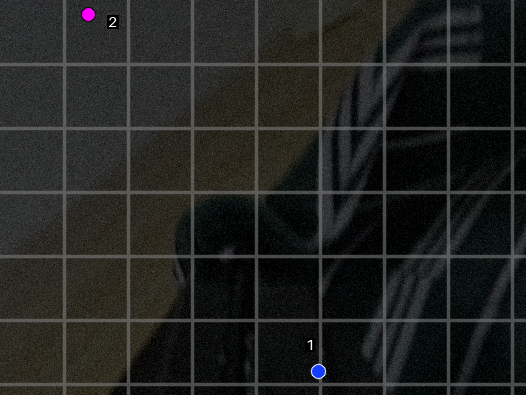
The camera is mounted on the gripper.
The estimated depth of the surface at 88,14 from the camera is 0.600 m.
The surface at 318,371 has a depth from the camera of 0.062 m.
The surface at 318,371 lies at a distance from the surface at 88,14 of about 0.653 m.
